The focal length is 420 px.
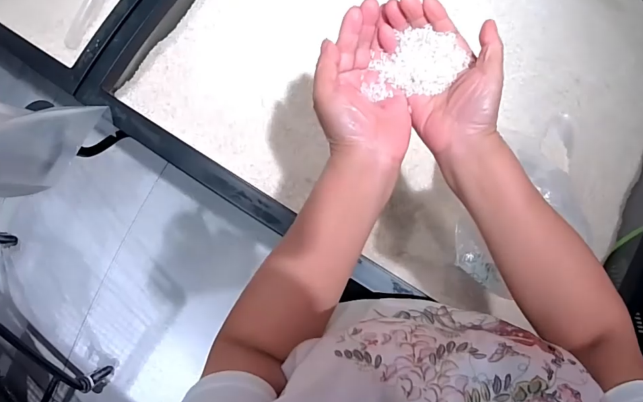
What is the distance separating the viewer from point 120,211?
129.0 centimetres

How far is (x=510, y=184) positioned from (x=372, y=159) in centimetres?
10.8

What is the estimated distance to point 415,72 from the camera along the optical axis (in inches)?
12.65

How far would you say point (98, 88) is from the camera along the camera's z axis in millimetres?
472

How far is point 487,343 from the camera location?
0.25m

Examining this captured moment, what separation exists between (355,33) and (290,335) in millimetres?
249

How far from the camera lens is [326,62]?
12.28 inches

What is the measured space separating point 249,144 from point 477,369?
1.354 ft

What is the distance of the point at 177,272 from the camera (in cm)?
126.4

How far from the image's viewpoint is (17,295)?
4.113ft

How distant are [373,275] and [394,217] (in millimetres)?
131

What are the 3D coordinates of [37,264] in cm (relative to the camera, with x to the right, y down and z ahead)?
(-106.6, 21.5, 127.7)

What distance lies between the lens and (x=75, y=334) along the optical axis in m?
1.25

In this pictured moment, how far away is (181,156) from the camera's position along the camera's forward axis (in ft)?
1.52

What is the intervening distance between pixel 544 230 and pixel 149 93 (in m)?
0.51

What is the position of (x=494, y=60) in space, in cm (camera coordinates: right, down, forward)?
(13.2, -11.2, 29.1)

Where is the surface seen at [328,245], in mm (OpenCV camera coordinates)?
(5, 33, 316)
